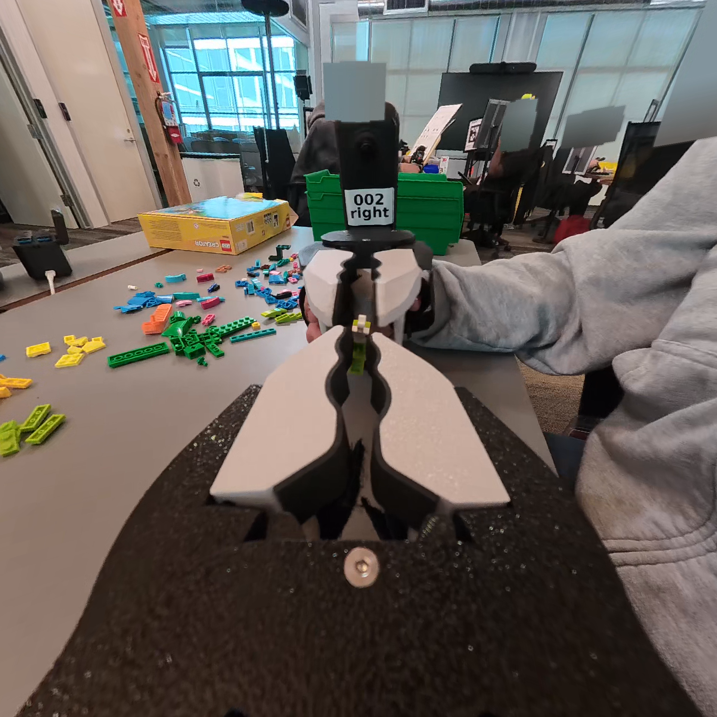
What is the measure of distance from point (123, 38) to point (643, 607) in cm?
425.7

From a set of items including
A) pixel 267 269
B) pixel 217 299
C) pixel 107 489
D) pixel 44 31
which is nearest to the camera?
pixel 107 489

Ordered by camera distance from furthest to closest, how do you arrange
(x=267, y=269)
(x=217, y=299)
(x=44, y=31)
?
1. (x=44, y=31)
2. (x=267, y=269)
3. (x=217, y=299)

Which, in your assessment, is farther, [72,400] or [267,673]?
[72,400]

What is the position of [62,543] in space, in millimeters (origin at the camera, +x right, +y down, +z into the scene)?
(-151, 94, 153)

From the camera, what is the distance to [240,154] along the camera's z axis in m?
4.235

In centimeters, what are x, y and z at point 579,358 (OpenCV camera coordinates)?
(22.2, 0.0, 30.3)

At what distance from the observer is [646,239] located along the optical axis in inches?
10.12

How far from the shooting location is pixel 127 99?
3.761m

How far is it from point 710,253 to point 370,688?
34.6 centimetres

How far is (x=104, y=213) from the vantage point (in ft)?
12.047

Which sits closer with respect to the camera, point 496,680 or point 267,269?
point 496,680

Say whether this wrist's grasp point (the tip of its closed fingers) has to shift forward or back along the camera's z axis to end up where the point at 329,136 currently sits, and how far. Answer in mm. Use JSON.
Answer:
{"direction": "forward", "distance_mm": 1644}

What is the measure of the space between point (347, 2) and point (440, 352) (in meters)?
7.052

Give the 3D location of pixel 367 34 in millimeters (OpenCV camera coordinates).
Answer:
(145, -5363, 4974)

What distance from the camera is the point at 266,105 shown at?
488.1cm

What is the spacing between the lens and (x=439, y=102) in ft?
14.710

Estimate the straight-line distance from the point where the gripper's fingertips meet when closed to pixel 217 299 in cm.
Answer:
31.0

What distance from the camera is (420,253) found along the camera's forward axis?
20.1 cm

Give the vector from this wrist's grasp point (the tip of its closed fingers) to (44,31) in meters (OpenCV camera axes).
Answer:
(-3.067, -3.185, 2.796)

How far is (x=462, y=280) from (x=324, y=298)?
197mm

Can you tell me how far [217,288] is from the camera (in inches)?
16.94

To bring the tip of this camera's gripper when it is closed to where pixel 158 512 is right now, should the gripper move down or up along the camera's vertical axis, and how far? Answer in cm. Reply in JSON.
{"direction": "down", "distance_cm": 4.1}

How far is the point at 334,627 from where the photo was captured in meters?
0.043

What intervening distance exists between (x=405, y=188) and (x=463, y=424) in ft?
1.820

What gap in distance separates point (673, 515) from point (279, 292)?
441 millimetres

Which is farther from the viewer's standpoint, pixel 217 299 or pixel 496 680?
pixel 217 299
